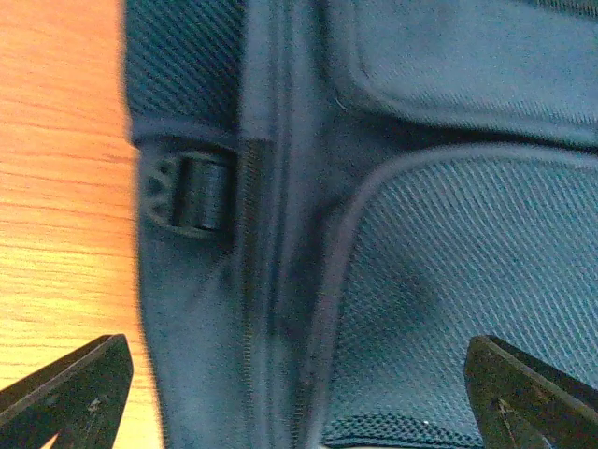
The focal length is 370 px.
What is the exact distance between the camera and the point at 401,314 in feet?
0.382

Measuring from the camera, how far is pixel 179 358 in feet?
0.484

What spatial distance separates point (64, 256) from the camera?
17.5cm

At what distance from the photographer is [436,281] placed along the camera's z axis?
115 mm

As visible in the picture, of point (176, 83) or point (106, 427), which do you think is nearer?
point (106, 427)

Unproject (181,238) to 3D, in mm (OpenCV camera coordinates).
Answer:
(-46, 5, 147)

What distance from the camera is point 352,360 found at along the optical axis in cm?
11.6

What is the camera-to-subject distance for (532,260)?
0.119 metres

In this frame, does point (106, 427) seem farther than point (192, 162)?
No

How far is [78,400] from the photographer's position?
0.244 feet

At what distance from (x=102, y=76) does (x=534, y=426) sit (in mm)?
219

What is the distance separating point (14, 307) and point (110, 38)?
14.1 centimetres

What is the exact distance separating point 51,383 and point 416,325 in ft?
0.320

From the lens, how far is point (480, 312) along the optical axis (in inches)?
4.59

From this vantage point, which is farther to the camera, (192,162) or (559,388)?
(192,162)

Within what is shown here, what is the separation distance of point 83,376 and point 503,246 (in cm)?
12.1

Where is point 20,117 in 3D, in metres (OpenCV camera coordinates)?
(-0.135, -0.054, 0.177)

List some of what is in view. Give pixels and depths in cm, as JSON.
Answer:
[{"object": "side buckle", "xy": [187, 192], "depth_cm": 14.1}]
